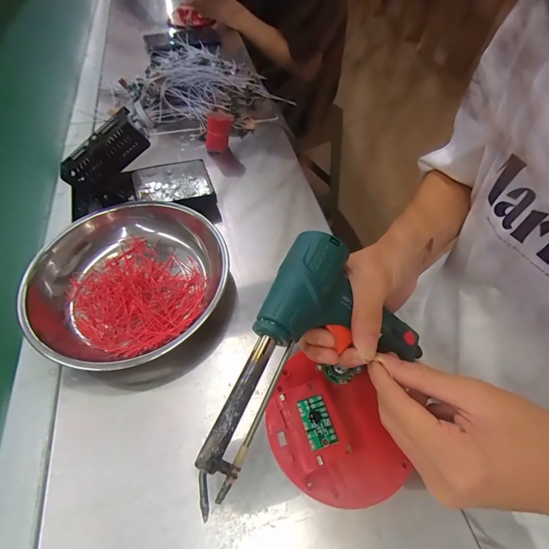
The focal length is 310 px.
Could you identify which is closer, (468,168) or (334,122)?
(468,168)

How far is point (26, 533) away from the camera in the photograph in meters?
0.220

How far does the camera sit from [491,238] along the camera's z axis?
0.269 meters

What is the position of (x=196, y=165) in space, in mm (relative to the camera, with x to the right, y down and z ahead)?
(-105, -147, 422)

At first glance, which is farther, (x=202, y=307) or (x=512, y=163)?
(x=202, y=307)

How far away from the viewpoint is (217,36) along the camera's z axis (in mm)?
714

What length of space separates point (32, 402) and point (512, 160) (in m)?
0.442

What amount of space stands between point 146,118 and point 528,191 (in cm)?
33.5

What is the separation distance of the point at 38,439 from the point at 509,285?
0.418 meters

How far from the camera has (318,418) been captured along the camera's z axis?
246mm

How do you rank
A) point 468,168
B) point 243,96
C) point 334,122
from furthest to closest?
point 334,122 → point 243,96 → point 468,168

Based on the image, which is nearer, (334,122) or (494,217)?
(494,217)

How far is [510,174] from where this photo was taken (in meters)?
0.244

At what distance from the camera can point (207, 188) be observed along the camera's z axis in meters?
0.409

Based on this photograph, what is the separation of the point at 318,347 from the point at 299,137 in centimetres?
88.4

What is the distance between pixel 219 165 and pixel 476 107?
0.324 meters

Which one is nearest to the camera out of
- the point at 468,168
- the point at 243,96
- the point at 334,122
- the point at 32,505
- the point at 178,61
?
the point at 32,505

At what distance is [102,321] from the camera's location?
0.311 metres

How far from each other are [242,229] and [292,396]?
21.1 cm

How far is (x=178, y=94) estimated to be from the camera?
20.10 inches

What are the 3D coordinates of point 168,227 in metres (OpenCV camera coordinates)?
(-0.121, -0.053, 0.356)

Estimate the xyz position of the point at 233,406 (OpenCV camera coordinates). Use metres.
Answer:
(-0.024, 0.079, 0.188)

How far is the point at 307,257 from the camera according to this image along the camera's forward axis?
226mm
